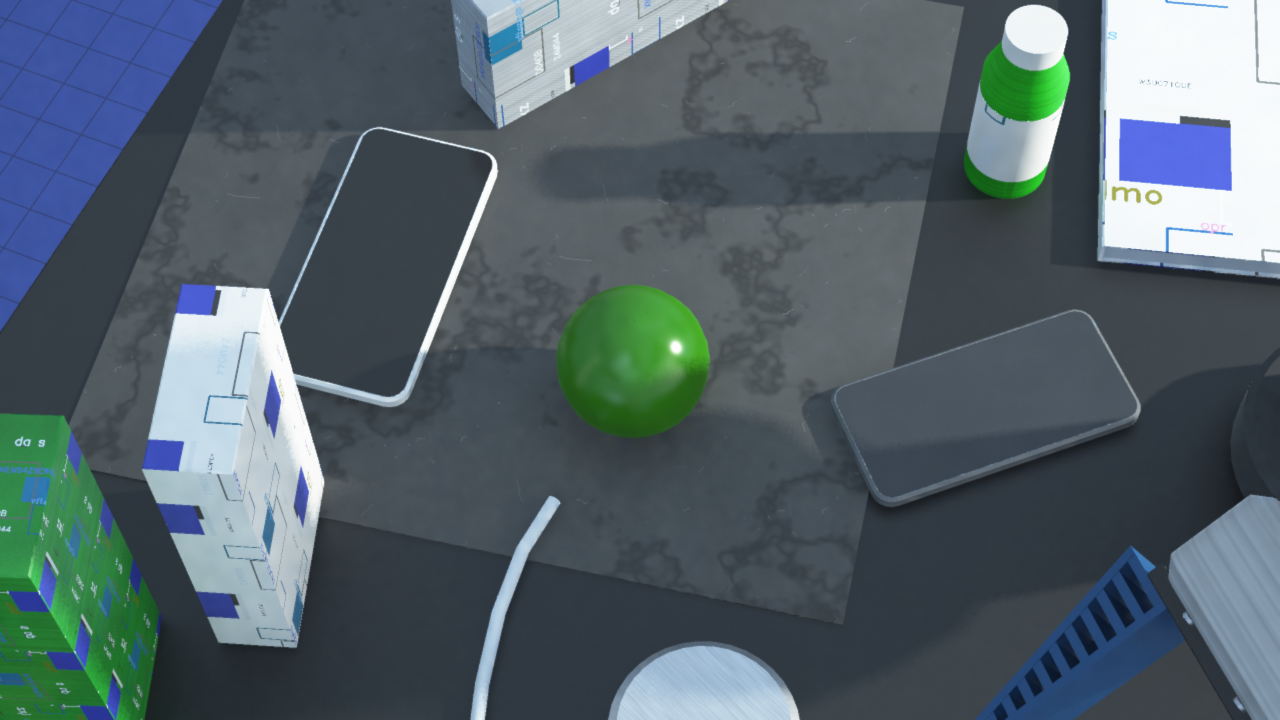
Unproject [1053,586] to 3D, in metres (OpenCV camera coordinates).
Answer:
(0.194, 0.106, 1.017)

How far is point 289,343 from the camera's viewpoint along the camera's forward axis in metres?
1.077

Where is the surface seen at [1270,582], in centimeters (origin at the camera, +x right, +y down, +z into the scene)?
(18.1, 6.4, 62.2)

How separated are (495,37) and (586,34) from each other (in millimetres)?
65

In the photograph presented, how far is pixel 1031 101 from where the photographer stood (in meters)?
1.060

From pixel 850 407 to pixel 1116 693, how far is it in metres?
0.186

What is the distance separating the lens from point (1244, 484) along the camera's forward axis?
40.60 inches

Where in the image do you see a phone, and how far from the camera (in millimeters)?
(384,265), 1100 millimeters

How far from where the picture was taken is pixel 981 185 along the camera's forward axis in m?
1.128

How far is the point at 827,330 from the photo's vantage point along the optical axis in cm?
108.8

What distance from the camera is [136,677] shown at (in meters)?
0.969

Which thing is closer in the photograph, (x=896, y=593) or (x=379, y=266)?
(x=896, y=593)

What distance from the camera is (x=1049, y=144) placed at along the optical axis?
110.1 cm

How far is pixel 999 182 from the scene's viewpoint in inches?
44.03

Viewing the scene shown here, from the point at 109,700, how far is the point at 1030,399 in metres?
0.456

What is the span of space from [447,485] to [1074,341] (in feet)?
1.043

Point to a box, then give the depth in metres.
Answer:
(236,464), 0.857 metres

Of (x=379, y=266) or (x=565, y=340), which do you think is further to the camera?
(x=379, y=266)

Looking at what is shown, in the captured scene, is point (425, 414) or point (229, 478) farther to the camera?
point (425, 414)
